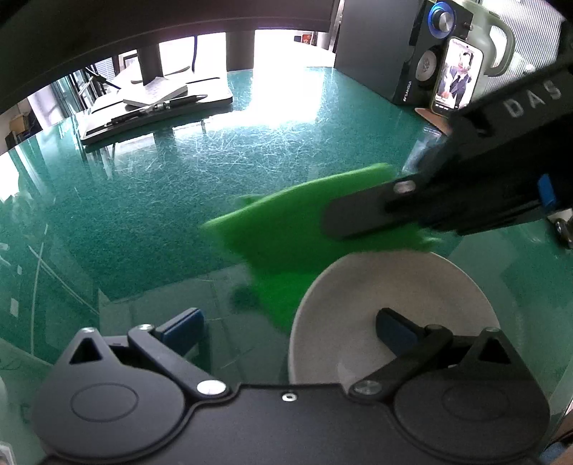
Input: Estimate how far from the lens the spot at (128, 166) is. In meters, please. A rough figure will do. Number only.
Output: 0.23
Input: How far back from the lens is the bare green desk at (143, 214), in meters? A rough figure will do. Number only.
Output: 0.20
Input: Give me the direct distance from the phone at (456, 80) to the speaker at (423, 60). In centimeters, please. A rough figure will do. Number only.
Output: 7
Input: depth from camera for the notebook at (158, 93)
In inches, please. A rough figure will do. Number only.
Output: 12
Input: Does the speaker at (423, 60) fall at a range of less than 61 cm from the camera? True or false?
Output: True.
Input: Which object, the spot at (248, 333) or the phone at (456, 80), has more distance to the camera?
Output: phone at (456, 80)
